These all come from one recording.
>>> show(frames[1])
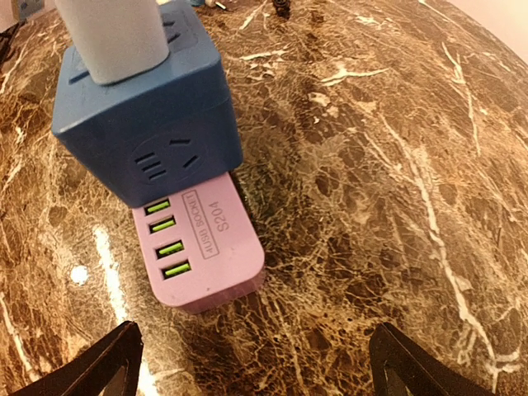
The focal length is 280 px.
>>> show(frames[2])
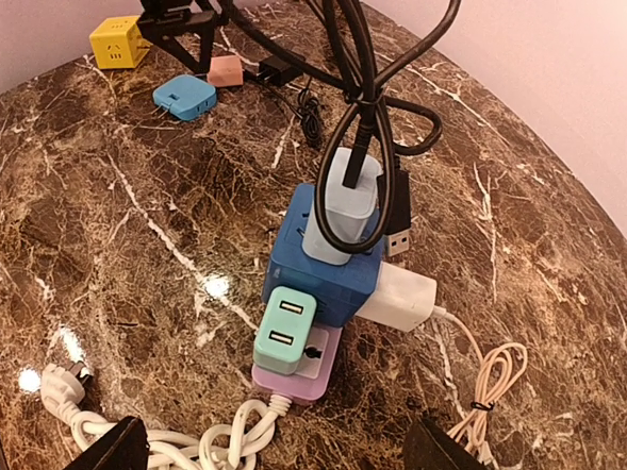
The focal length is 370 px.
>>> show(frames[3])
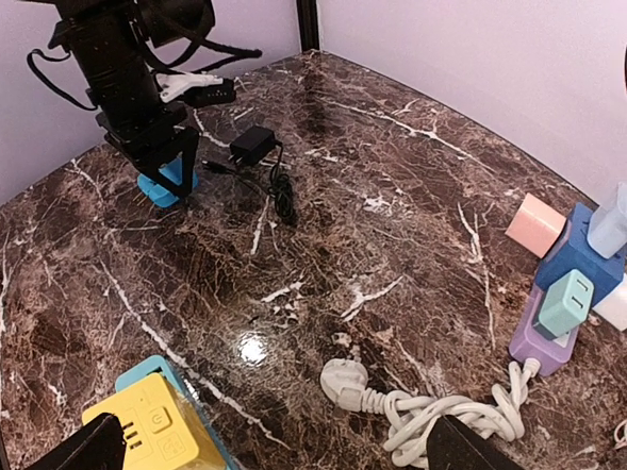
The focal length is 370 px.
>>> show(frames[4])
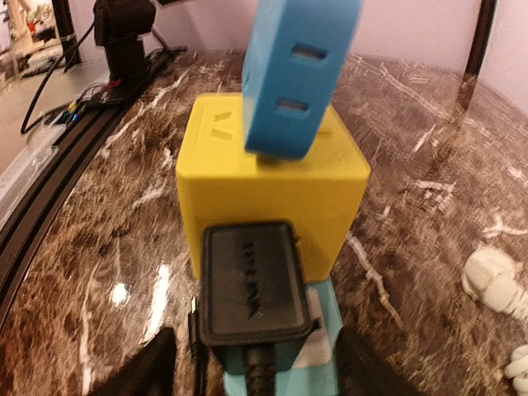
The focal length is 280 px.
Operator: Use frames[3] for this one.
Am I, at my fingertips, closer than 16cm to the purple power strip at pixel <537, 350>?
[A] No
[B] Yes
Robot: A
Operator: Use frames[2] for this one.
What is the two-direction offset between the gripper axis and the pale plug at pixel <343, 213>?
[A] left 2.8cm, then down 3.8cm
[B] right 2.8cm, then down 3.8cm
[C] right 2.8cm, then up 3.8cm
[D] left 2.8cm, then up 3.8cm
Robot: C
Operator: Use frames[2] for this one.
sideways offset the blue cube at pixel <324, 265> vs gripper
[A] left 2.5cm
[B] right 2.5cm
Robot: B
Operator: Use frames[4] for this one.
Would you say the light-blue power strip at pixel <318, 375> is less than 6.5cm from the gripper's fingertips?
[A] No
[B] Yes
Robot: B
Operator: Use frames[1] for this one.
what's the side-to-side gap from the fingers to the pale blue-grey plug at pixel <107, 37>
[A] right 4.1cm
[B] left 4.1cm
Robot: B
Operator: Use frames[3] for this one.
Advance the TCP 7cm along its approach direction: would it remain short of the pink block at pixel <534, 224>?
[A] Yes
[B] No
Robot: A
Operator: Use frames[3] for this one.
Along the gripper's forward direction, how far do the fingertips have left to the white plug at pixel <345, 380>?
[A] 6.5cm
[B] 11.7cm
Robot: B
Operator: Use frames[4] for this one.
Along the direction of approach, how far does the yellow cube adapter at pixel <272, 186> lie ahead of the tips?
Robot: 0.8cm
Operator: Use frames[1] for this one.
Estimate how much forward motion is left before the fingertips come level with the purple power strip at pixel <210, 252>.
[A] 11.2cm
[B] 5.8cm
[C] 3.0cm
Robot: C
